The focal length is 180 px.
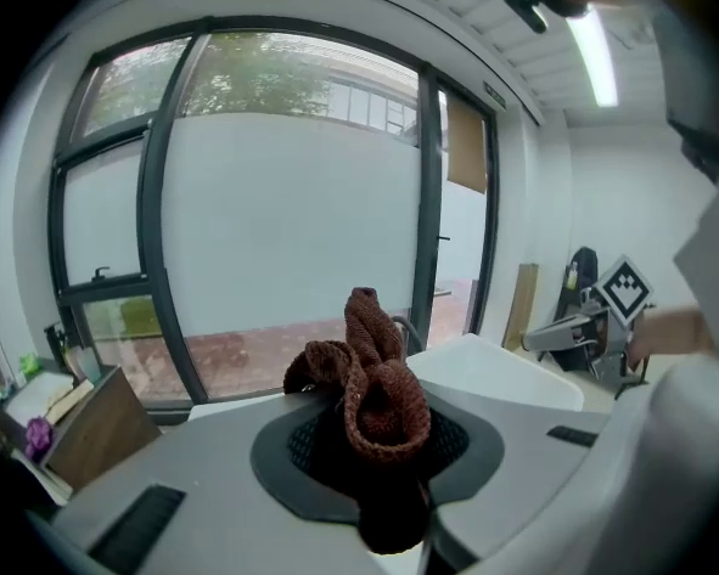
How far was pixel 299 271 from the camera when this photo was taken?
3.210 feet

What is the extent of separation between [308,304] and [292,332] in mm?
208

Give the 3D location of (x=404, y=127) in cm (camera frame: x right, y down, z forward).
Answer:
(28.6, -108.4, 99.2)

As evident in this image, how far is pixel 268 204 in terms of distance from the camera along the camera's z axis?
2.743ft

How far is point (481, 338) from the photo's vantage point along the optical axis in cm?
96.5

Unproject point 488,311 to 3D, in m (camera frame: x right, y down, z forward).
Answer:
(1.344, 0.247, 1.655)

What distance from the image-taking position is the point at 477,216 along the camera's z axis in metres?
1.413

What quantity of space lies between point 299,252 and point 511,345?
222.0cm

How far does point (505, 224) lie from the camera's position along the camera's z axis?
141.5cm

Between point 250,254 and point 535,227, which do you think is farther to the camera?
point 535,227

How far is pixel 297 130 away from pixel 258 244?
64.1 cm

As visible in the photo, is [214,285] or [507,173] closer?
[214,285]

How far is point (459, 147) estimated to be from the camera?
3.795 feet

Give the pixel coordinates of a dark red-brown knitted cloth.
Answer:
(371,392)

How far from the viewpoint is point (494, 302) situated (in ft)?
5.230

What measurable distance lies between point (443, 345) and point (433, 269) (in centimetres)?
59.9

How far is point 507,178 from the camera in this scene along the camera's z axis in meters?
1.294
